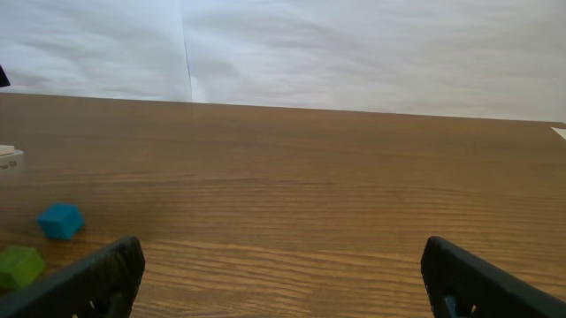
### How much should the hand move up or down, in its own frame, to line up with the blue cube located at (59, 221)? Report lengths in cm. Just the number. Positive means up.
-12.4

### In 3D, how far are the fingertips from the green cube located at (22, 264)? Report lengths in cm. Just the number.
28.4

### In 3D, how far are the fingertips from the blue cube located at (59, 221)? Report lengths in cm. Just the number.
31.1

